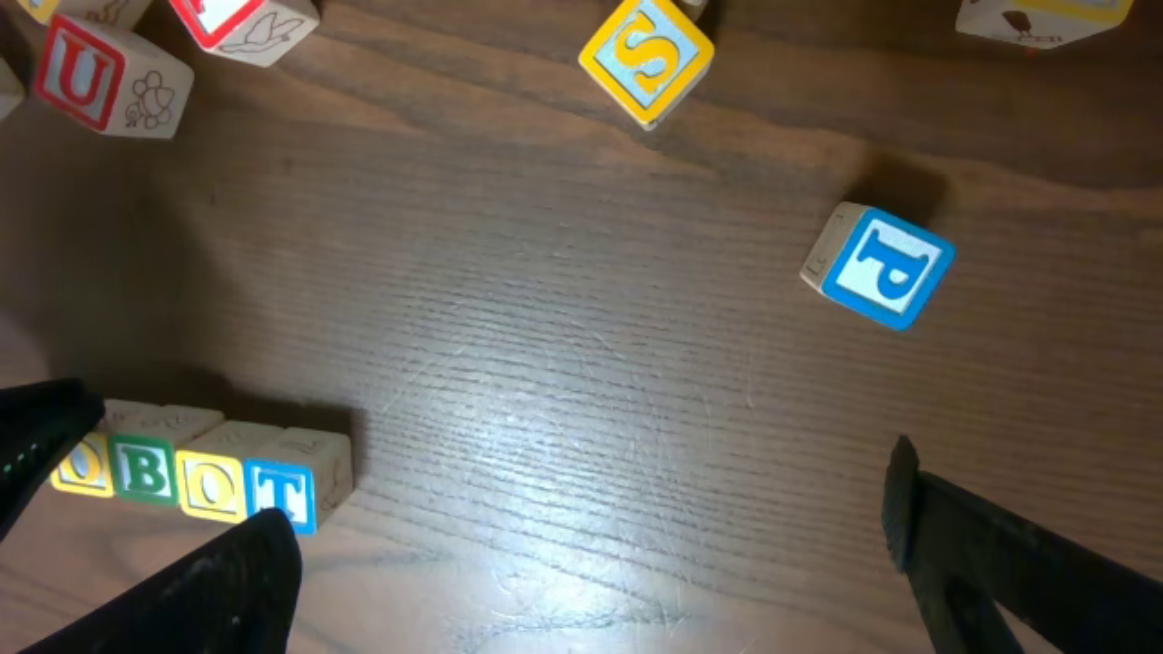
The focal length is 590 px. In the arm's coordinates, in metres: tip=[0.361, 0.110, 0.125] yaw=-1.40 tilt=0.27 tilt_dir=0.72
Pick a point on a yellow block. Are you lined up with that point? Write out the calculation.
Yellow block: at (79, 478)
Spot straight below the gripper: (628, 347)
Offset right in the picture ≈ -0.225 m
Offset up in the picture ≈ -0.060 m
Picture right, in the arm's axes = (cos(yaw), sin(yaw)) = (cos(-1.40), sin(-1.40)) = (0.170, -0.985)
Picture up, in the arm's axes = (-sin(yaw), cos(yaw)) = (0.985, 0.170)
Move = offset right · picture right + offset up · picture up = -0.225 · (0.170, -0.985) + (-0.060) · (0.985, 0.170) = (-0.097, 0.211) m
Goal = tip + move = (0.361, 0.110) + (-0.097, 0.211) = (0.264, 0.321) m
Length of the move = √((-0.097)² + 0.211²) = 0.232 m
Lined up (within 0.02 m)? 0.232 ≥ 0.02, so no
